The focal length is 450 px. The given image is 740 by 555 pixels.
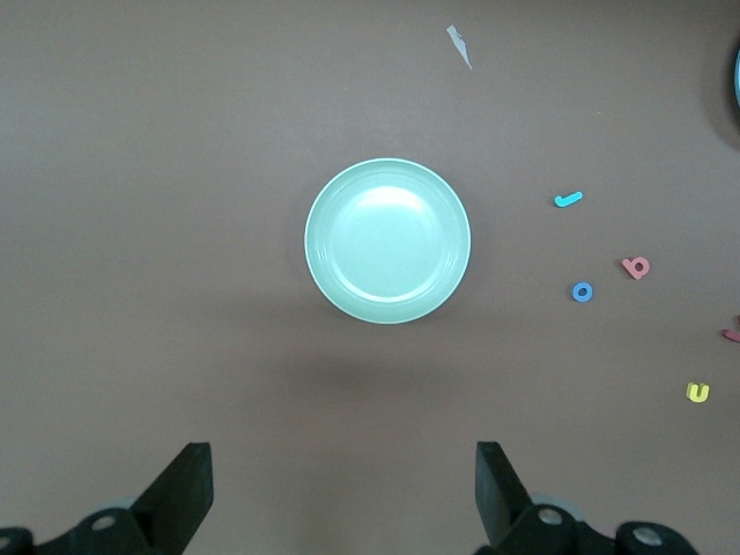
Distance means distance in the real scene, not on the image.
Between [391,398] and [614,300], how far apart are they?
0.313 meters

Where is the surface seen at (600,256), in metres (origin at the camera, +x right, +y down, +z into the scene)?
(0.285, -0.033, 0.560)

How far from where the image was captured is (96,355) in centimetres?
58.5

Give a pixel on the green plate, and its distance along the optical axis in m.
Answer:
(387, 238), 0.554 m

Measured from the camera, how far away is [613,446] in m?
0.597

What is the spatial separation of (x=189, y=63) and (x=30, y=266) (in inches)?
12.92

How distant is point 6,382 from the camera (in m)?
0.592

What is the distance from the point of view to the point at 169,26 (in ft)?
1.718

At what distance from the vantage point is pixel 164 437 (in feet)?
1.974

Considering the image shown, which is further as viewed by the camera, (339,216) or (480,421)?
(480,421)

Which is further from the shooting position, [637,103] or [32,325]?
[32,325]

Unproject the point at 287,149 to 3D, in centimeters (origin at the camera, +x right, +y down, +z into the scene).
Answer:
(-10.5, -16.1, 54.4)

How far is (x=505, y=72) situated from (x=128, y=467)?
2.325ft

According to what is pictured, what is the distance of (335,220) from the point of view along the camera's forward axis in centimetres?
54.9

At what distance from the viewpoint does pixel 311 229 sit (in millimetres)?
537

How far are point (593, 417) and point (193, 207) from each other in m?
0.585

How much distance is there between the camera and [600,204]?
21.67 inches
